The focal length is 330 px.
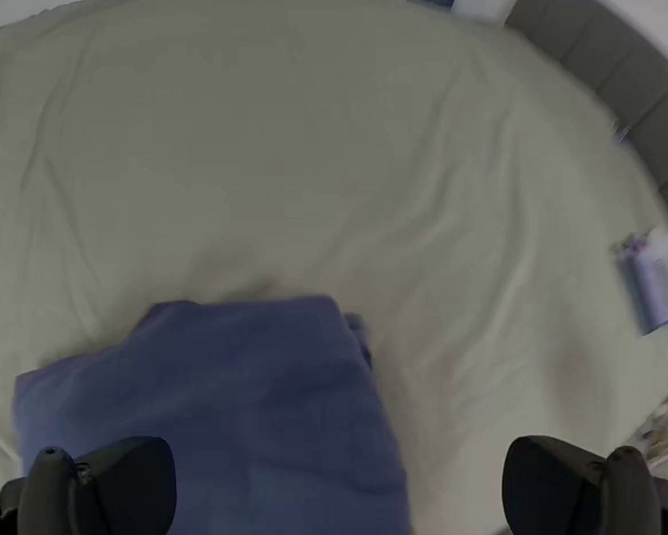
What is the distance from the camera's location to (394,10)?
32.36 inches

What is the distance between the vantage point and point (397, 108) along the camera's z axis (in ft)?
1.510

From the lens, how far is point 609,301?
433mm

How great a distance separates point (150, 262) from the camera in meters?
0.233

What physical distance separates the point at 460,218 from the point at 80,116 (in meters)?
0.475

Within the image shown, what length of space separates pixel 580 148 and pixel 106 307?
3.251ft

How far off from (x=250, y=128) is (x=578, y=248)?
549 mm

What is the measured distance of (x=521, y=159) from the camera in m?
0.525

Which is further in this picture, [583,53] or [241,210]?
[583,53]

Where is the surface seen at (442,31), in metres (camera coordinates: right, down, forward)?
(0.323, -0.722, 0.793)

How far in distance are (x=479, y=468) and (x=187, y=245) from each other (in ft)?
1.070

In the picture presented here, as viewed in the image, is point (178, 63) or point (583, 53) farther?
point (583, 53)

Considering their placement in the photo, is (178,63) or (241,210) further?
(178,63)

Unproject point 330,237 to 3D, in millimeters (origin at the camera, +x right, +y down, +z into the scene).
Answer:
(-3, -28, 299)

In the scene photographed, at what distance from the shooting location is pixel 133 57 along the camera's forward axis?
0.362 meters

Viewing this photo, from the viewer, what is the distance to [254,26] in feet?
1.639

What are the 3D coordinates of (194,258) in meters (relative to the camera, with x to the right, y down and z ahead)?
(-0.112, -0.008, 0.247)

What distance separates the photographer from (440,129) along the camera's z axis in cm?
46.8

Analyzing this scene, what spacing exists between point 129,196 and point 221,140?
115 millimetres

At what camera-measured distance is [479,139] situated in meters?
0.499

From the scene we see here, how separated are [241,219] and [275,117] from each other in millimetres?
161

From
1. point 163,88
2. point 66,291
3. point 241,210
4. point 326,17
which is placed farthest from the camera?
point 326,17

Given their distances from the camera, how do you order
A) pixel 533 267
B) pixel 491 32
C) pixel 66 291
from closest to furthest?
pixel 66 291, pixel 533 267, pixel 491 32
